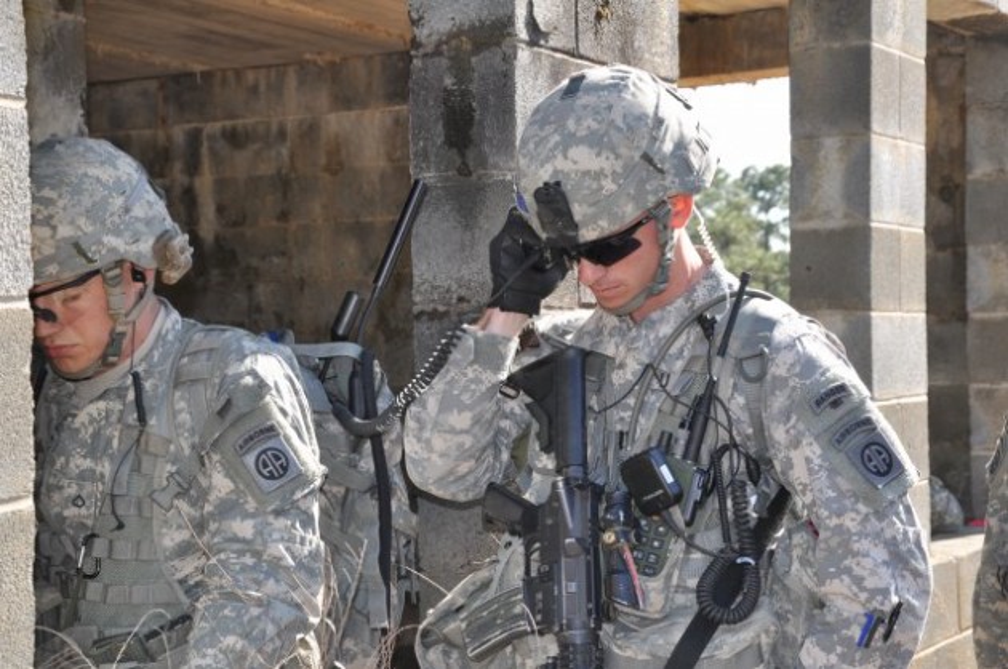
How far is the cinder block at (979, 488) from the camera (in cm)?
778.5
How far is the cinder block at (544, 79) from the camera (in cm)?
418.0
